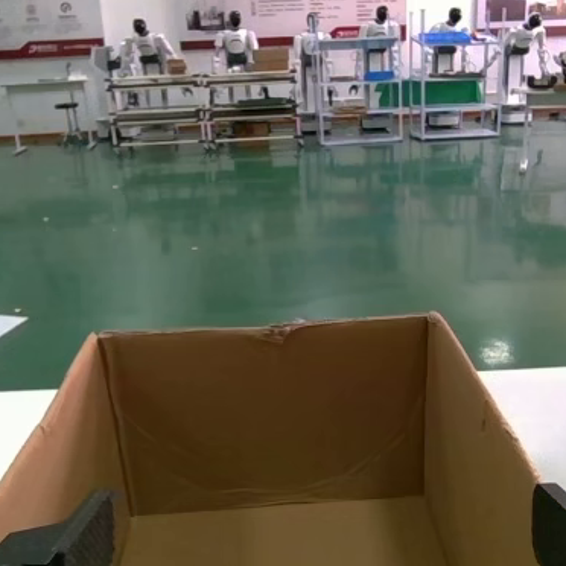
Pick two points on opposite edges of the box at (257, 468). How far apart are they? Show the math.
Physical size: about 24.5 cm
Opposite edges: (8, 471), (530, 465)
Apparent size = sqrt((530 - 8)^2 + (471 - 465)^2) = 522 px
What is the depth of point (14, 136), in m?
6.508
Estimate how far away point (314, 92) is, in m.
6.191
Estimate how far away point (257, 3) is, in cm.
642.3
